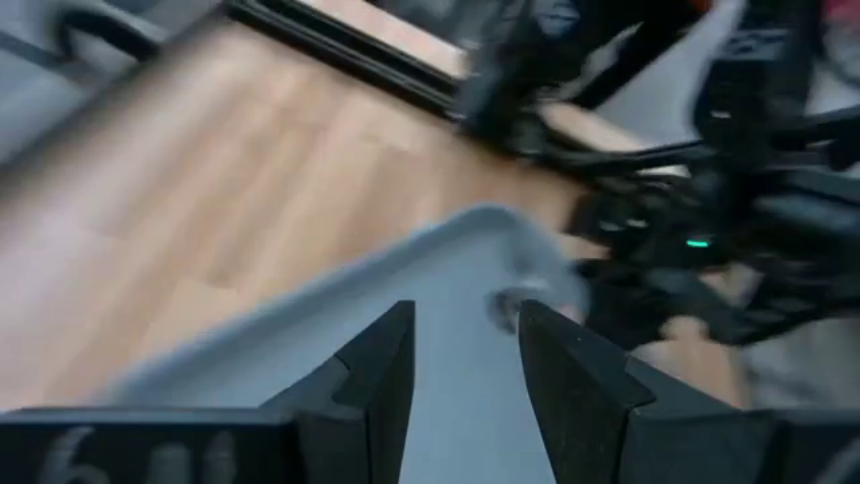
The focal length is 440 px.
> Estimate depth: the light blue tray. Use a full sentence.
The range from the camera to the light blue tray is 36.4 cm.
